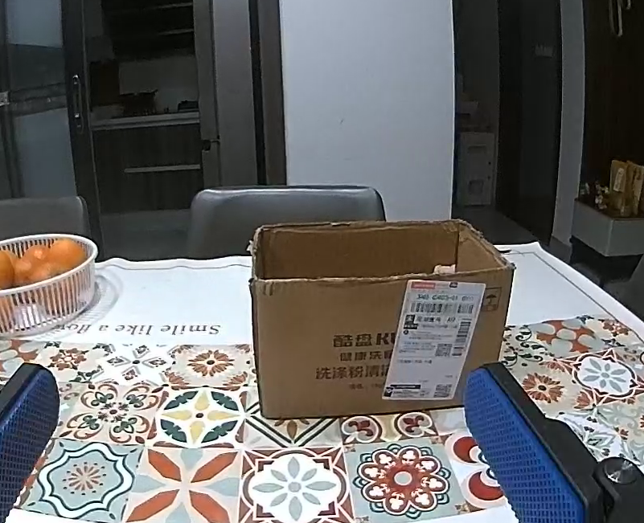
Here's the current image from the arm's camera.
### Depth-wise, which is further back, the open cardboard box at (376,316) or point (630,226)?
point (630,226)

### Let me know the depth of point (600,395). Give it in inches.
19

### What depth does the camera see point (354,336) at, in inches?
17

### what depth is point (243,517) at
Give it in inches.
14

